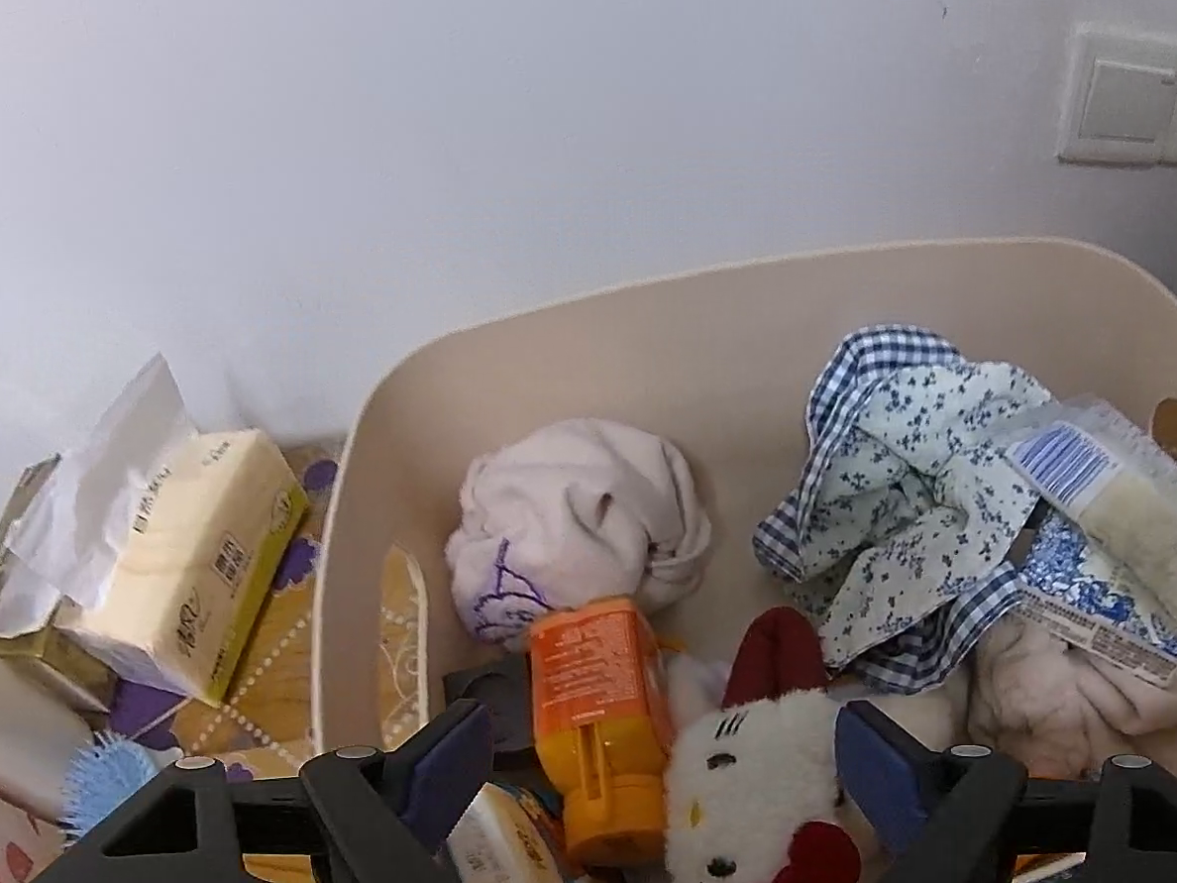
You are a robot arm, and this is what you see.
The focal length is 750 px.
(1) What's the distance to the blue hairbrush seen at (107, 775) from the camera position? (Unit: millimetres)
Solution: I'd say 253 millimetres.
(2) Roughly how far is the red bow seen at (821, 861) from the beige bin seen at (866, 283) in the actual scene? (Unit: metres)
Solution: Just about 0.194 metres.
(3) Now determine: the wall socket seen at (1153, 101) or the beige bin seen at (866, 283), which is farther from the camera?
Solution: Farther: the wall socket
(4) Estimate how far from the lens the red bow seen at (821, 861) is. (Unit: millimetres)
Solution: About 177 millimetres from the camera.
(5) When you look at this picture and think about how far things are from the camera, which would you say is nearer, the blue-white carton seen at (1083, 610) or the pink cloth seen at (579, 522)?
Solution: The closer one is the blue-white carton.
